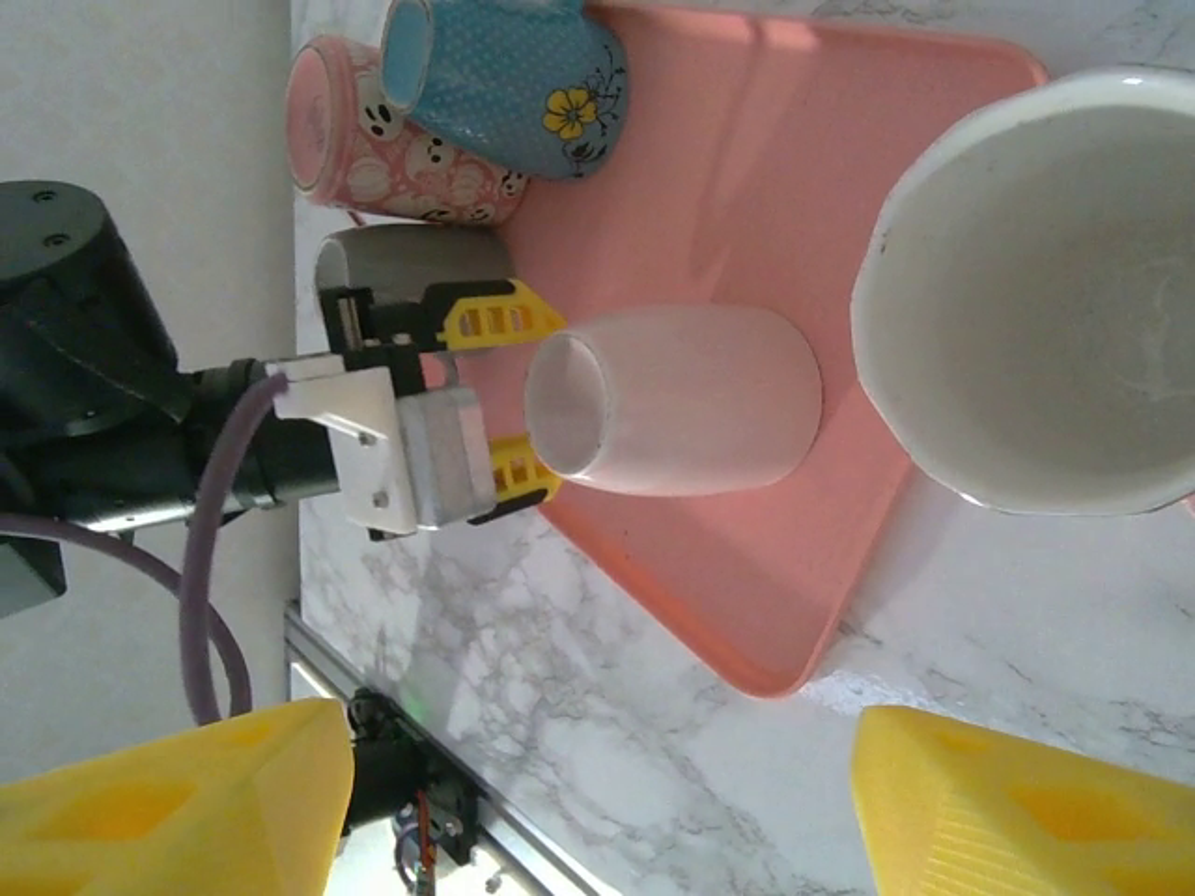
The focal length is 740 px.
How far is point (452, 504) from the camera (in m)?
0.23
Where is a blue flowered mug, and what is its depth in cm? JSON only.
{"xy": [516, 79], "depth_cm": 33.4}
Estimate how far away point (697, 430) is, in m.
0.26
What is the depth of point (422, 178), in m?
0.40
